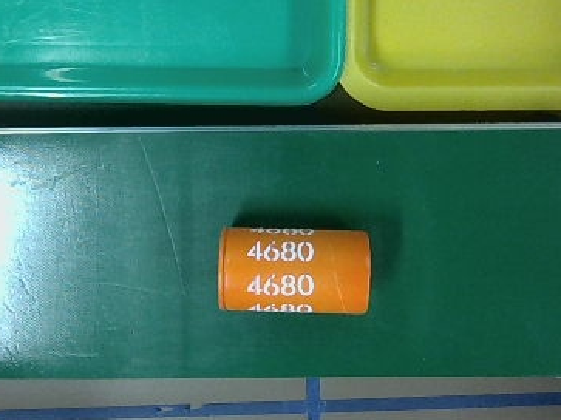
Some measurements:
distance camera to pixel (23, 118) - 46.4 cm
pixel (428, 408) z distance from camera - 51.3 cm
dist pixel (203, 345) to pixel (23, 118) - 18.7 cm
pixel (78, 94) camera distance - 43.7 cm
pixel (203, 345) camera distance - 43.2 cm
point-to-point distance pixel (78, 94)–pixel (133, 270) - 11.3 cm
